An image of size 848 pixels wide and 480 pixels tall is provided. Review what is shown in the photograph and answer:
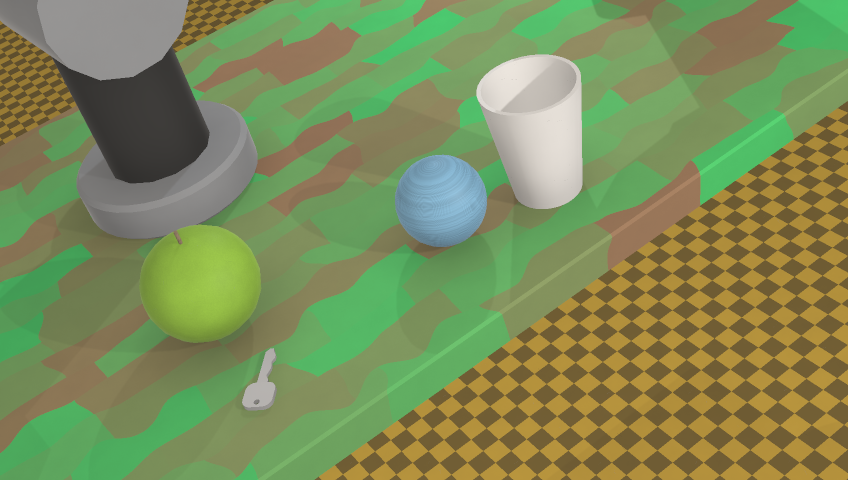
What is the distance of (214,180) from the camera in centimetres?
83.9

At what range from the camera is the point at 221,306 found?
0.706 metres

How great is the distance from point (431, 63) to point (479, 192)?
0.249 m

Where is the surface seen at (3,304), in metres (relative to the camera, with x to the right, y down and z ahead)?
(-0.321, 0.049, 0.833)

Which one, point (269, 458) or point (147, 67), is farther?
point (147, 67)

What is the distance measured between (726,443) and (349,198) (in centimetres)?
103.9

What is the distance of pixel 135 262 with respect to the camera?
835 mm

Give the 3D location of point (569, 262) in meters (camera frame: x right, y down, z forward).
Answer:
(0.097, 0.015, 0.727)

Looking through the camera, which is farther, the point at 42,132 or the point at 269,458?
the point at 42,132

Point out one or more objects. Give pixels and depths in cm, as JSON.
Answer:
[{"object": "key", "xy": [262, 387], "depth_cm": 70.0}]

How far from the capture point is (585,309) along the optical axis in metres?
1.942

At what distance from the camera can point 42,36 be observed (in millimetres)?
723

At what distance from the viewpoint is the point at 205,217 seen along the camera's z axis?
2.780 ft

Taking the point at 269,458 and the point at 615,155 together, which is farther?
the point at 615,155

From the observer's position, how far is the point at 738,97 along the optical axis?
2.686ft

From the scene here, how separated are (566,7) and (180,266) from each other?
1.478ft

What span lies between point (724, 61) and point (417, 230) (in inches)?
11.81

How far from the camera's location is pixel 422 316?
0.720 metres
